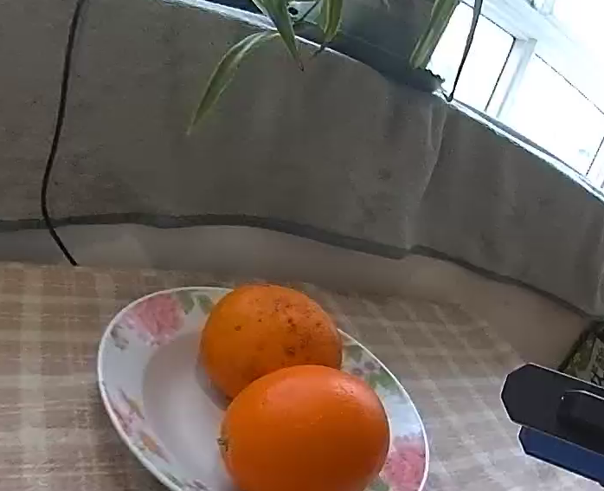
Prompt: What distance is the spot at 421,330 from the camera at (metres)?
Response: Maybe 0.482m.

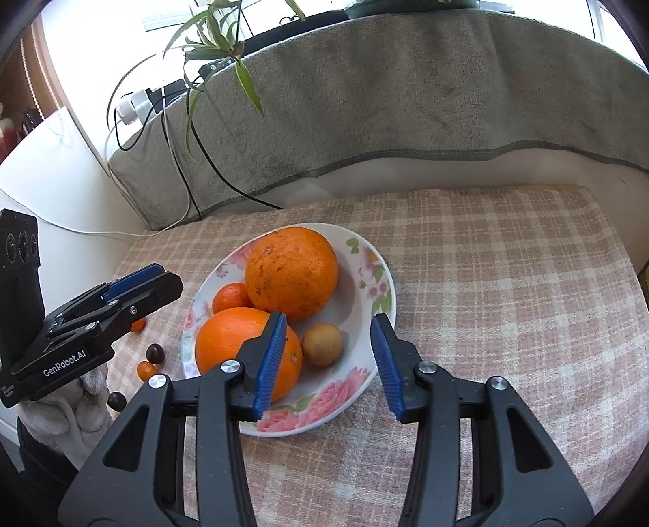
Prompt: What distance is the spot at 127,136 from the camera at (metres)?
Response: Maybe 0.310m.

